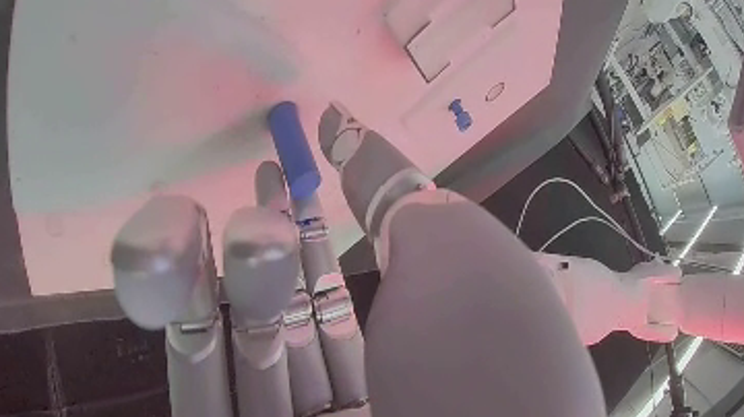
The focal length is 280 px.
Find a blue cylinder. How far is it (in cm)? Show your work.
Pixel: (300, 168)
Opposite edges: (278, 104), (309, 196)
Size in pixels = √((309 - 278)² + (196 - 104)²) = 97 px
True size ≈ 4.3 cm
Distance from the camera = focal length × true size / size in pixels = 280 × 4.3 / 97 = 12.4 cm
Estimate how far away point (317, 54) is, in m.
0.127
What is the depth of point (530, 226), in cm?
71.3
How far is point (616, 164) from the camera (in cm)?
60.6
